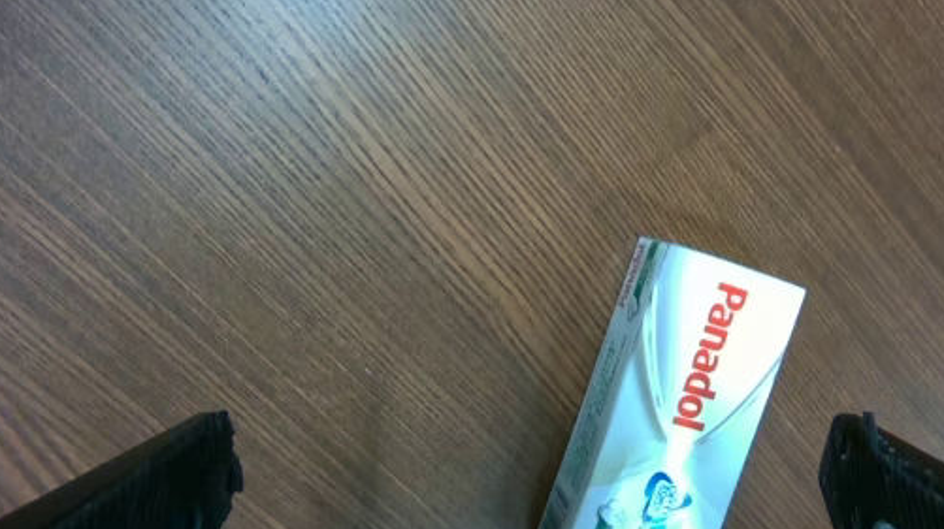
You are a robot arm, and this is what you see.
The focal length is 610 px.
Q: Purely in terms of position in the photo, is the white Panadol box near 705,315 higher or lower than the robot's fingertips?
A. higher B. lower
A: A
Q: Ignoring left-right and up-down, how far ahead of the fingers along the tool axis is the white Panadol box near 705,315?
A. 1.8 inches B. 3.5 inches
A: B
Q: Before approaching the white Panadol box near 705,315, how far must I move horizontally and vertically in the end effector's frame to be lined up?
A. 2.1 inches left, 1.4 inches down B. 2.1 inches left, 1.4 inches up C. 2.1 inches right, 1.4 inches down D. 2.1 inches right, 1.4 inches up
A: C
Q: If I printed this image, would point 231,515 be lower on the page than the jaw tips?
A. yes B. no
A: A
